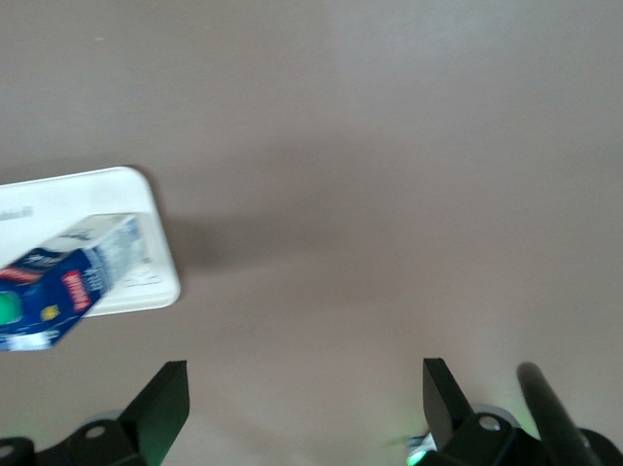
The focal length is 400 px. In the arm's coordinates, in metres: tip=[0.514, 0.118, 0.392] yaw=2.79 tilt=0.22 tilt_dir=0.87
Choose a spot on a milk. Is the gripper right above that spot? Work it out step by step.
Milk: at (67, 282)
Where the gripper would land: (342, 173)
Offset right in the image ≈ -0.290 m
Offset up in the image ≈ -0.086 m
Image right, in the arm's axes = (cos(yaw), sin(yaw)) = (cos(2.79), sin(2.79)) = (-0.939, 0.344)
Image up, in the arm's axes = (-sin(yaw), cos(yaw)) = (-0.344, -0.939)
Move = offset right · image right + offset up · image up = -0.290 · (-0.939, 0.344) + (-0.086) · (-0.344, -0.939) = (0.302, -0.019) m
Target = tip + move = (0.514, 0.118) + (0.302, -0.019) = (0.816, 0.099) m
Length of the move = √(0.302² + (-0.019)²) = 0.303 m
Lined up (within 0.02 m)? 0.303 ≥ 0.02, so no
